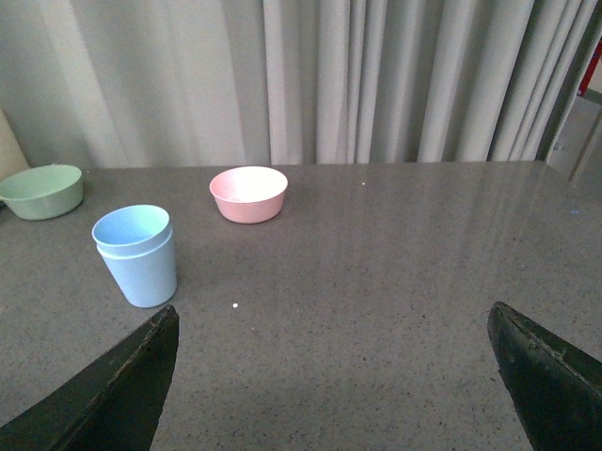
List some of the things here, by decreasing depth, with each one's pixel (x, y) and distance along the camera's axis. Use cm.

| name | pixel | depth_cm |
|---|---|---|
| white curtain | [84, 83] | 63.8 |
| pink bowl | [245, 194] | 62.9 |
| light green bowl | [46, 192] | 62.8 |
| light blue cup | [134, 242] | 43.2 |

